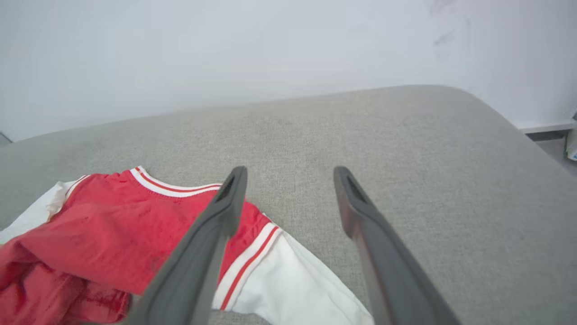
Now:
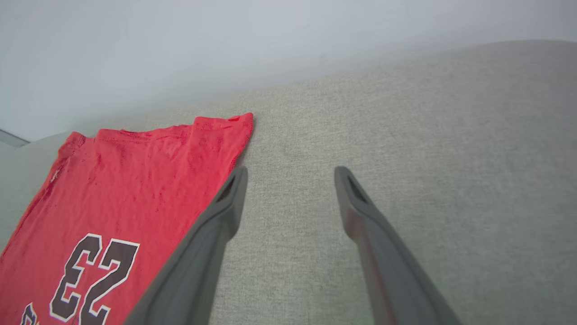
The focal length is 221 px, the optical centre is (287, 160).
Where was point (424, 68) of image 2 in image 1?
[363, 91]
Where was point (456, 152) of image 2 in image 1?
[377, 120]
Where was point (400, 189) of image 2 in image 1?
[346, 134]
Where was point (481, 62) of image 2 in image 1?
[394, 90]
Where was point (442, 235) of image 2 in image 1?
[369, 149]
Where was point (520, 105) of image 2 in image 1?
[412, 104]
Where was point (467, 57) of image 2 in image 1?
[387, 88]
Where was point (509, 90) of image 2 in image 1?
[407, 99]
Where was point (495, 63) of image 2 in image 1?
[401, 90]
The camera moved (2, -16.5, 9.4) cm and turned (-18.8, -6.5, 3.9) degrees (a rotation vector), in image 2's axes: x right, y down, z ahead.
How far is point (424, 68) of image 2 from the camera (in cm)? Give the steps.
Match in image 1: (363, 91)
Lens distortion: small
Without the rotation = (363, 91) rotated by (18.8, 6.5, -3.9) degrees = (402, -16)
Disparity in y = -16 - 68 = -84 px
Pixels from centre = -16 - 160 = -176 px
Depth = (focal length * move down - pixels from centre * move ahead) / disparity = (221 * (-16.5) - (-176) * 9.4) / (-84) = (-3646.5 - (-1654.4)) / (-84) = -1992.1 / (-84) = 23.7 cm
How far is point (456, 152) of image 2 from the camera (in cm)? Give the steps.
Match in image 1: (377, 120)
Lens distortion: small
Without the rotation = (377, 120) rotated by (18.8, 6.5, -3.9) degrees = (417, 23)
Disparity in y = 23 - 152 = -129 px
Pixels from centre = 23 - 160 = -137 px
Depth = (focal length * move down - pixels from centre * move ahead) / disparity = (221 * (-16.5) - (-137) * 9.4) / (-129) = (-3646.5 - (-1287.8)) / (-129) = -2358.7 / (-129) = 18.3 cm
